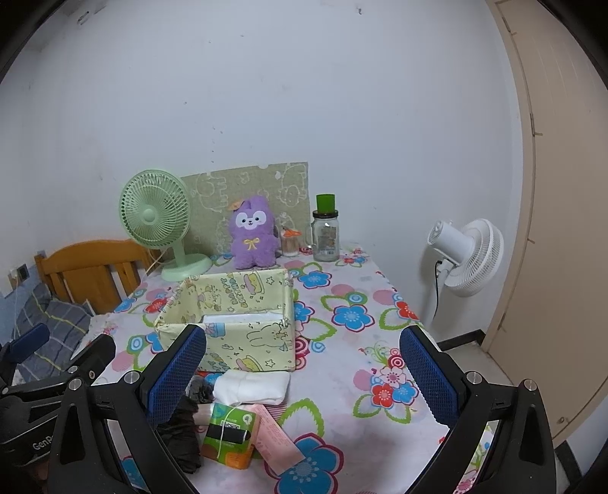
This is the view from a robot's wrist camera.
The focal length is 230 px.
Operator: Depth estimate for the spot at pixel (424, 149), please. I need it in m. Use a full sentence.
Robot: The spot at pixel (424, 149) has a depth from the camera of 0.689 m.
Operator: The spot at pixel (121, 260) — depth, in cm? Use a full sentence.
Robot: Seen from the camera, the spot at pixel (121, 260) lies at a depth of 71.5 cm.
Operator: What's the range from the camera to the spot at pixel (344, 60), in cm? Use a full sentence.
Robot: The distance from the camera to the spot at pixel (344, 60) is 55.0 cm.
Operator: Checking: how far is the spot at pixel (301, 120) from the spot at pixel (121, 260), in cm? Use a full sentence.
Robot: As the crow flies, the spot at pixel (301, 120) to the spot at pixel (121, 260) is 83.1 cm.
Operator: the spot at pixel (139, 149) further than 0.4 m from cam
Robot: Yes.
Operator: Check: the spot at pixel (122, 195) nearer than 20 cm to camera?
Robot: No.
